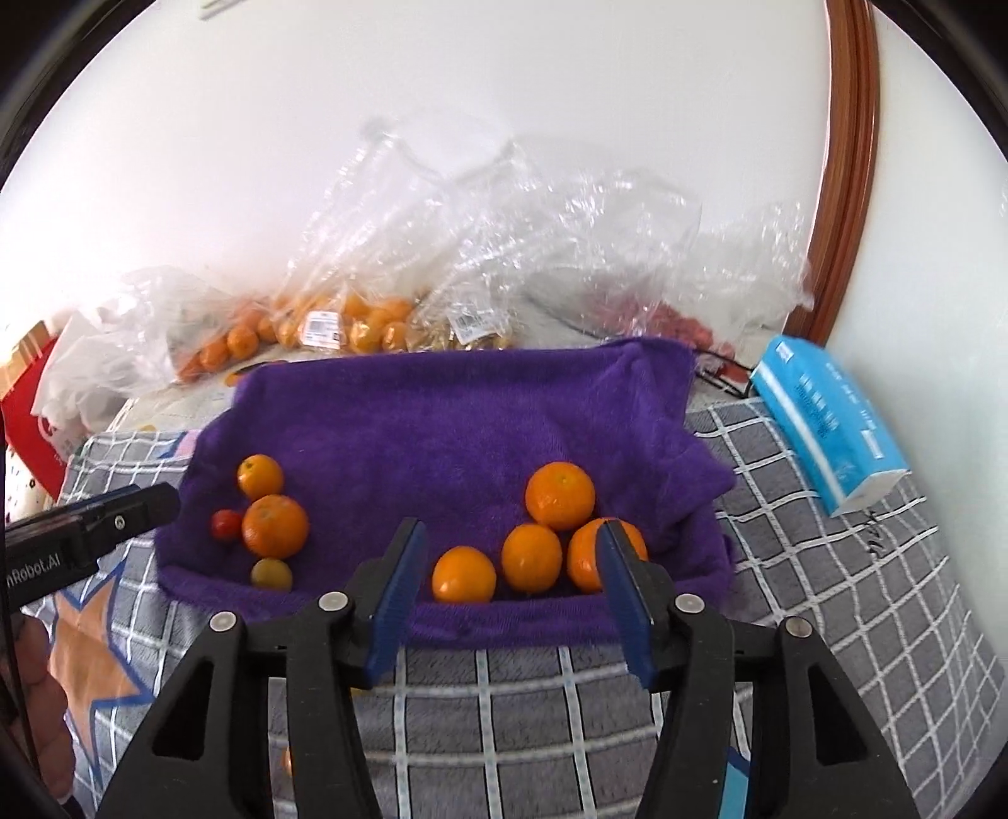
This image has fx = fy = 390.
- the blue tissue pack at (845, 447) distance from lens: 20.2 centimeters
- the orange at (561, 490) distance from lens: 21.1 centimeters
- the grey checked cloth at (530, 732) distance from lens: 14.2 centimeters
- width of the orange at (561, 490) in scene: 3.9 centimeters
